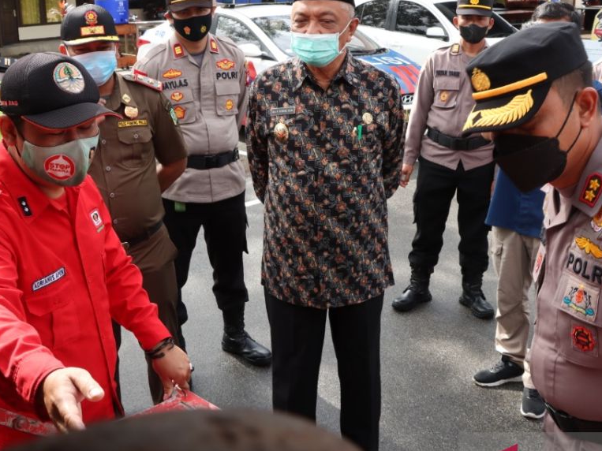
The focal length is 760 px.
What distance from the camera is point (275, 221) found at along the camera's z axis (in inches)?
124

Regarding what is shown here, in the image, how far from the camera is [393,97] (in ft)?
10.5

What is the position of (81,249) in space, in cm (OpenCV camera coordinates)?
(-64, 7, 222)

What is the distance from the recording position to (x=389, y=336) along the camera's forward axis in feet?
15.6

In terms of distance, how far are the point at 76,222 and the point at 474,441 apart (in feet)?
7.37

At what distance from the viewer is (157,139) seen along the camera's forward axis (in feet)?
12.4

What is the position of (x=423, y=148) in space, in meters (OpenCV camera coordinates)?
(0.82, -0.52, 5.10)

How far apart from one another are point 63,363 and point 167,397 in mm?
311

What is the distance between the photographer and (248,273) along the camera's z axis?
575 cm

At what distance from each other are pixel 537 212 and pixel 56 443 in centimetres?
383

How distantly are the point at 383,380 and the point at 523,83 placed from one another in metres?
2.73

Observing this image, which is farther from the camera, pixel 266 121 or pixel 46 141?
pixel 266 121

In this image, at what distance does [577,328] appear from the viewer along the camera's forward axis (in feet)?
5.79

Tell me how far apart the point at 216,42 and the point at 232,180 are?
90cm

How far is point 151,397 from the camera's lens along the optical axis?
3948mm

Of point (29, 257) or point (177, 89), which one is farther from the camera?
point (177, 89)

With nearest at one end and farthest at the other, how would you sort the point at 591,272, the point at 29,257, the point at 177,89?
the point at 591,272, the point at 29,257, the point at 177,89

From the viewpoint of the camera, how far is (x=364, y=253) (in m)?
3.10

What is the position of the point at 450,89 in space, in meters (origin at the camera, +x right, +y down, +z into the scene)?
(0.97, -0.88, 4.89)

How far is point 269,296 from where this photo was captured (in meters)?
3.26

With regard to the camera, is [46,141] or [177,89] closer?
[46,141]

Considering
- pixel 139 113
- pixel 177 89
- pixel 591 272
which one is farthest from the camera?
pixel 177 89

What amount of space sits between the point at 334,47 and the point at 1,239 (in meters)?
1.63
